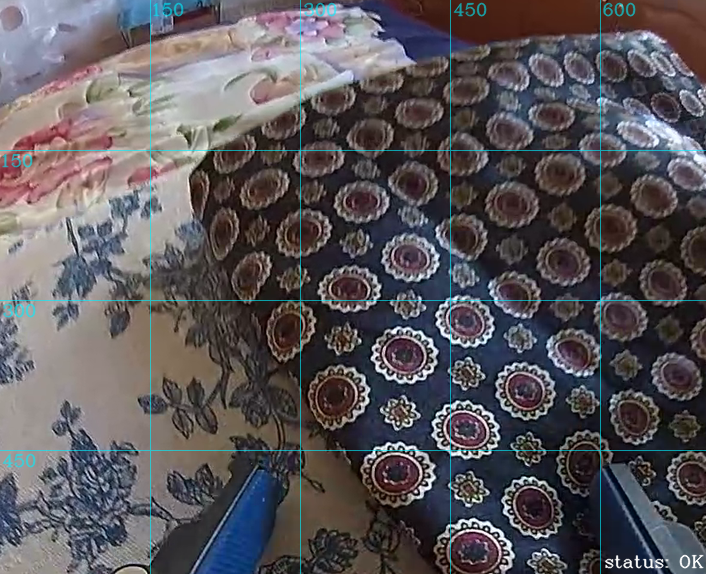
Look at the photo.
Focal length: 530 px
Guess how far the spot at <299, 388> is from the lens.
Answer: 12.9 centimetres
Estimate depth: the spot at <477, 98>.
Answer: 17.1 centimetres
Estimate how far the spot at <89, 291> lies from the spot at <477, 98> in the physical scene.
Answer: 14.9 centimetres
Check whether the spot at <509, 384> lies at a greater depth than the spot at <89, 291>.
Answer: no
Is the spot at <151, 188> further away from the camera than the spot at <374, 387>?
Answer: yes
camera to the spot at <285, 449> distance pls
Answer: 13.0 centimetres
